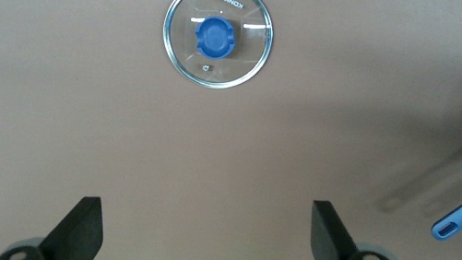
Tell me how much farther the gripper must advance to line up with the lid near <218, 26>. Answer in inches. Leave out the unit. 14.1
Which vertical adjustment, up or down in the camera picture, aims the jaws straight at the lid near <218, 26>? up
